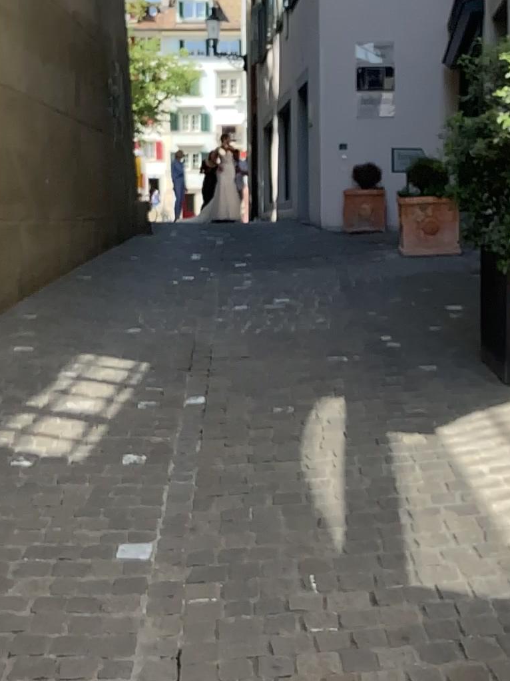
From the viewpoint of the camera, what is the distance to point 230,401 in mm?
4959

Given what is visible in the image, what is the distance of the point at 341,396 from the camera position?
4951mm

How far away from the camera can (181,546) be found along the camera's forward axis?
11.0 ft

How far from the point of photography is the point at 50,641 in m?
2.76

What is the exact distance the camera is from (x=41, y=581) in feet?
10.1

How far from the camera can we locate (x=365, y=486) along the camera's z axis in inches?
147

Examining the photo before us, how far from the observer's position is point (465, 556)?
3.12m

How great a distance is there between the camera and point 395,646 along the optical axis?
8.76 ft
